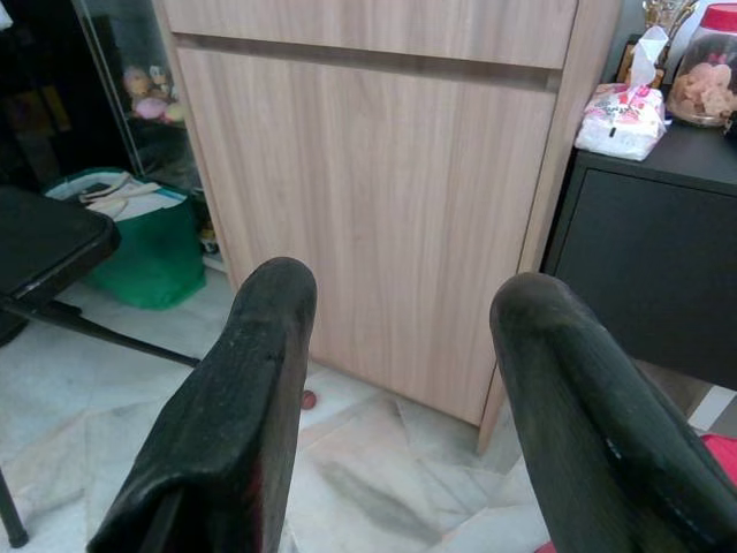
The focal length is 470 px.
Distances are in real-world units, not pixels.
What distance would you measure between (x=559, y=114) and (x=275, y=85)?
36.0 centimetres

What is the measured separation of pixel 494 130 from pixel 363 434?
2.113 feet

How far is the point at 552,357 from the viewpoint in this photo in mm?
74

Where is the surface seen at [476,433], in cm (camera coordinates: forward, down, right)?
(92.4, 31.5, 20.9)

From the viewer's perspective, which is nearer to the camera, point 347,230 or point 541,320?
point 541,320

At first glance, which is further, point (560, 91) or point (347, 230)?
point (347, 230)

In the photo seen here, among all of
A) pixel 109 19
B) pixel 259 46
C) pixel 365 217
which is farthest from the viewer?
pixel 109 19

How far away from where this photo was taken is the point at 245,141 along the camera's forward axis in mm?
704

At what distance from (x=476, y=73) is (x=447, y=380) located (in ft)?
1.663

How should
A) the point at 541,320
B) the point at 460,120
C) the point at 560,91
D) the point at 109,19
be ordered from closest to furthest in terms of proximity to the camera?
the point at 541,320 < the point at 560,91 < the point at 460,120 < the point at 109,19

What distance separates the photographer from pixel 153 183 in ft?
4.079

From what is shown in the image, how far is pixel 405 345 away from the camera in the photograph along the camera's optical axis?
80.6 cm

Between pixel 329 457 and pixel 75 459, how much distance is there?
490mm

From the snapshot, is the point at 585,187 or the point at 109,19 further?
the point at 109,19

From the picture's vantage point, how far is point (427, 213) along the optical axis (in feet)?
2.052

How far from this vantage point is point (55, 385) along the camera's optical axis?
1031 mm

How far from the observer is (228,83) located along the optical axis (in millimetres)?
655

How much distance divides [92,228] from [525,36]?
745mm

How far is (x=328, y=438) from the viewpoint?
921mm

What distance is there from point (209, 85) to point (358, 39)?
263mm

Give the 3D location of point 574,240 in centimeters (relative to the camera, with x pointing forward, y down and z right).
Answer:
(71.7, -5.3, 31.2)

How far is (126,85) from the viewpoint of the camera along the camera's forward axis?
1.142 m

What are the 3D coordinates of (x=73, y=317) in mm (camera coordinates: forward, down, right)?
(775, 71, -494)
